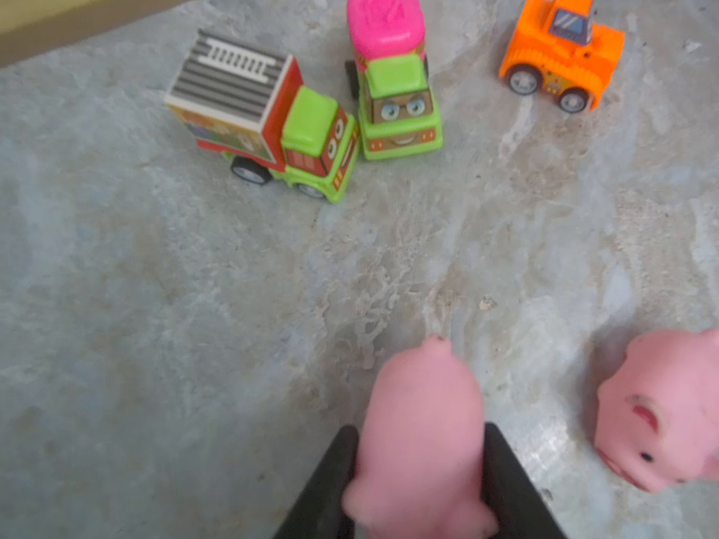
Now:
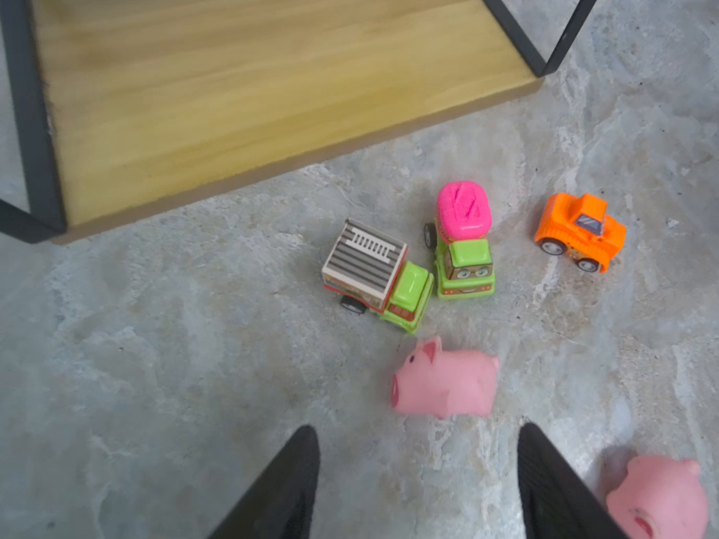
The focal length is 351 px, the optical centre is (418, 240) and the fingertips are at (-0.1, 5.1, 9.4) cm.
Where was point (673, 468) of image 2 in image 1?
[690, 342]
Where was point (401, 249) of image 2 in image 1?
[284, 62]
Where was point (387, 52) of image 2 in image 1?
out of view
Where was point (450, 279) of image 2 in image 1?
[374, 122]
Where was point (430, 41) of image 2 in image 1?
out of view
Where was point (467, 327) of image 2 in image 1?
[408, 193]
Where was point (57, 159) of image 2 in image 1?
out of view
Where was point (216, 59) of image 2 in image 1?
out of view
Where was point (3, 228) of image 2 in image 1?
out of view
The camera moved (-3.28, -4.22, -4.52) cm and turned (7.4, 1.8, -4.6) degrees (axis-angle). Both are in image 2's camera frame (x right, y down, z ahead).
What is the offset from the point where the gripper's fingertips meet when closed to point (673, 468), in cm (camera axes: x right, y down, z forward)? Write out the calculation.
Match in image 1: (690, 342)
Lens distortion: small, but non-square pixels can throw off triangulation
Depth ≈ 15.0 cm
Right of the camera ≈ 10.9 cm
Down from the camera ≈ 9.1 cm
Offset = (right, down, depth) - fingertips = (10.9, 9.1, 15.0) - (-0.1, 5.1, 9.4) = (11.0, 4.0, 5.6) cm
Would the fingertips close on that exact spot? no
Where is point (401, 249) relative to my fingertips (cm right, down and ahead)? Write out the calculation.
Match in image 1: (284, 62)
Lens distortion: small
Corrected for the turn = (284, 62) rotated by (-7.4, -1.8, 4.6) degrees = (292, 104)
Shift in y = 104 - 249 = -145 px
Pixels from centre = 104 - 240 = -136 px
Depth = (focal length * move down - pixels from centre * move ahead) / shift = (351 * (-4.22) - (-136) * (-4.52)) / (-145) = (-1481.22 - 614.72) / (-145) = -2095.94 / (-145) = 14.5 cm
Right of the camera = (x - centre x) * depth / focal length = (401 - 418) * 14.5 / 351 = -0.7 cm
Down from the camera = (y - centre y) * depth / focal length = (249 - 240) * 14.5 / 351 = 0.4 cm
Offset = (right, down, depth) - fingertips = (-0.7, 0.4, 14.5) - (-0.1, 5.1, 9.4) = (-0.6, -4.7, 5.1) cm
Would the fingertips close on that exact spot? no
